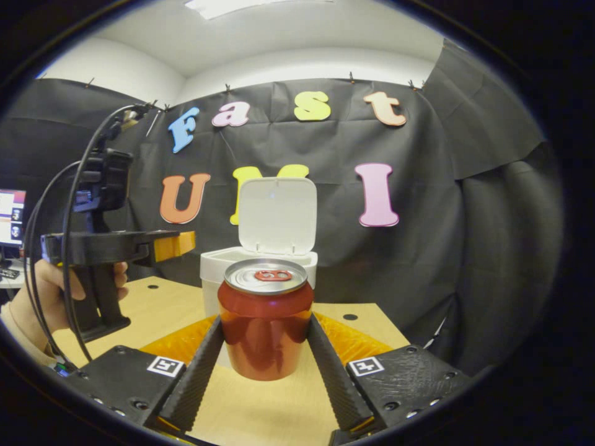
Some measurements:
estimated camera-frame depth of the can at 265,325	93 mm.
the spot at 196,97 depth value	1049 mm.
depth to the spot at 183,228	861 mm.
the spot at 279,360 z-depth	101 mm.
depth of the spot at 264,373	100 mm.
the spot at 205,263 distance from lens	296 mm.
